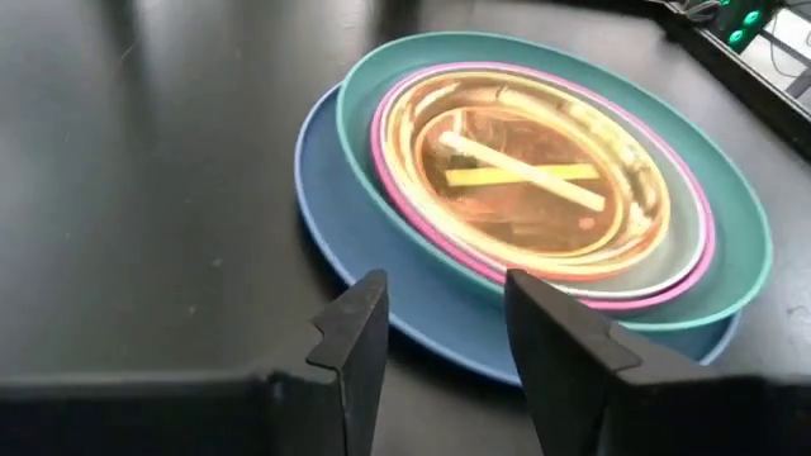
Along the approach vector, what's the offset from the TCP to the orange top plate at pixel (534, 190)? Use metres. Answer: Roughly 0.136 metres ahead of the tips.
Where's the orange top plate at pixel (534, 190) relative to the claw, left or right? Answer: That's right.
